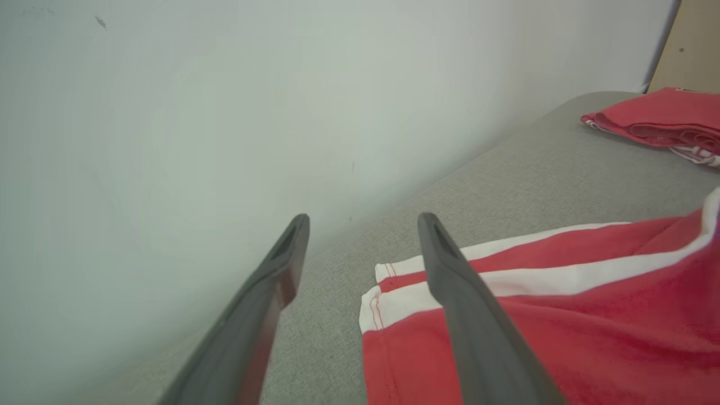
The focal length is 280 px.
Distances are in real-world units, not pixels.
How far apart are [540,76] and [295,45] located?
547 mm

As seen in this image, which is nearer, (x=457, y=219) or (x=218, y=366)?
(x=218, y=366)

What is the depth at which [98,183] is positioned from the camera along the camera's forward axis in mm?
276

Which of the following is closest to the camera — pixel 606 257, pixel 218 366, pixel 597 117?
pixel 218 366

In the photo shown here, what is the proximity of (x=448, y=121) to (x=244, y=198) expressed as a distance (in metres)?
0.378

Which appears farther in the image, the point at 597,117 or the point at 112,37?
the point at 597,117

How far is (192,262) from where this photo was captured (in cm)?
36.9

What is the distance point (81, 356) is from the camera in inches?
13.43

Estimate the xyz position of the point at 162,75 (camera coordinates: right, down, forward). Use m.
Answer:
(-0.199, -0.141, 0.265)

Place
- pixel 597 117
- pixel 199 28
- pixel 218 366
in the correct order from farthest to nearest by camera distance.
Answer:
pixel 597 117
pixel 199 28
pixel 218 366

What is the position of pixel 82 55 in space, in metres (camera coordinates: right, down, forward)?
(-0.251, -0.143, 0.228)

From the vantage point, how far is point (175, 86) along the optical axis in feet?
0.903

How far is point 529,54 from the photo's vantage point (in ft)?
1.742

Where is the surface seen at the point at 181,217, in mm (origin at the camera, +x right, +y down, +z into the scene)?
(-224, 5, 337)

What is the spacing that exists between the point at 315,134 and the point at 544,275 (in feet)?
1.026

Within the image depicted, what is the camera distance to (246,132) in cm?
33.2

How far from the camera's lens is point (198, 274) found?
382 mm

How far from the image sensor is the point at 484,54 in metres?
0.471

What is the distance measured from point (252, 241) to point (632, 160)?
0.496 metres

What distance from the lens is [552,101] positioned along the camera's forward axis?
63.9 cm

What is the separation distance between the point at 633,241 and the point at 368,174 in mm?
338

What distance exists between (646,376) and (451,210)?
0.619ft

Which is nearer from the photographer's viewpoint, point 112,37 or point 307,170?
point 112,37
